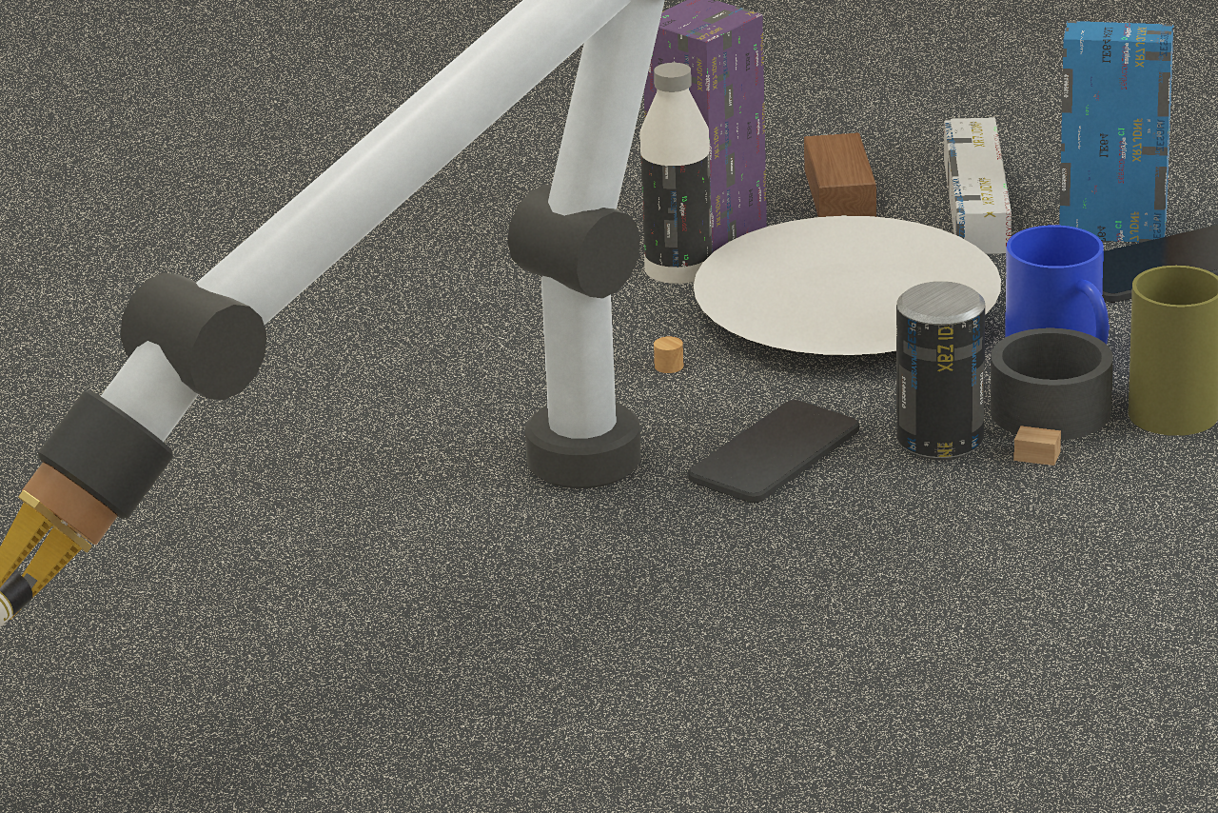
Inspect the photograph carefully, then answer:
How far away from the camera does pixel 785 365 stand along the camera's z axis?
9.896 feet

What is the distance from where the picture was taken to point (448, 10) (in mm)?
3677

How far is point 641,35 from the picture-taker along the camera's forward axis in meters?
2.746

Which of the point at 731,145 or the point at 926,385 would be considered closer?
the point at 926,385

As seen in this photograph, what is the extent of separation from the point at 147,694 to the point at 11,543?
0.208m

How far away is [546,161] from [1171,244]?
1.866 feet

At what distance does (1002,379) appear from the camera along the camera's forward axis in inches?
113.94

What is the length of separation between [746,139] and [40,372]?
0.616 meters

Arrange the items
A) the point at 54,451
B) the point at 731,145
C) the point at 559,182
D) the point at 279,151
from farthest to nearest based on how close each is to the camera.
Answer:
1. the point at 279,151
2. the point at 731,145
3. the point at 559,182
4. the point at 54,451

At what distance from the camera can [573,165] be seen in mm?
2767

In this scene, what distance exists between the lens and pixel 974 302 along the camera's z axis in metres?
2.834

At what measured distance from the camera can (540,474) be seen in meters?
2.862

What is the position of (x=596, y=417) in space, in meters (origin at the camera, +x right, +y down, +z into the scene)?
(-0.010, 0.008, 2.847)

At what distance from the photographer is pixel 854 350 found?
2998mm

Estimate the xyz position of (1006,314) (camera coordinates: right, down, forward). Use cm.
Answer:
(31.4, -7.2, 300.1)

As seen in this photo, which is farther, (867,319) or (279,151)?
(279,151)

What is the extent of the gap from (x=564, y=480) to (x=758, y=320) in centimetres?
29.7

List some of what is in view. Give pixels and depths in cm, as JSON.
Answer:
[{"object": "block", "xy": [1037, 446], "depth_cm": 285.7}, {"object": "box", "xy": [1116, 128], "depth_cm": 313.6}]
